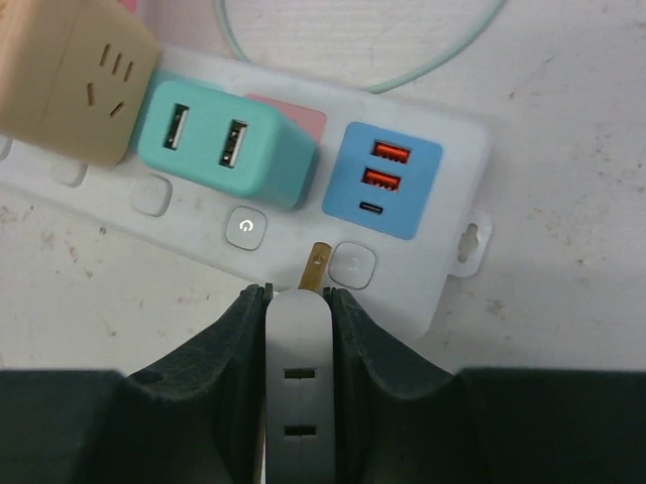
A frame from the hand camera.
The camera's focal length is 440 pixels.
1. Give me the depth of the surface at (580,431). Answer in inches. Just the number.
1.2
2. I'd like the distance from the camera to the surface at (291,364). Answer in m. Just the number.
0.103
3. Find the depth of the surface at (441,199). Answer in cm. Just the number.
14.8
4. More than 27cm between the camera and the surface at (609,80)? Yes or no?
No.
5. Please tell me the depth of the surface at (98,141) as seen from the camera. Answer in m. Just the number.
0.152
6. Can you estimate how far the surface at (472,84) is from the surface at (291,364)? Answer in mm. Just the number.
133
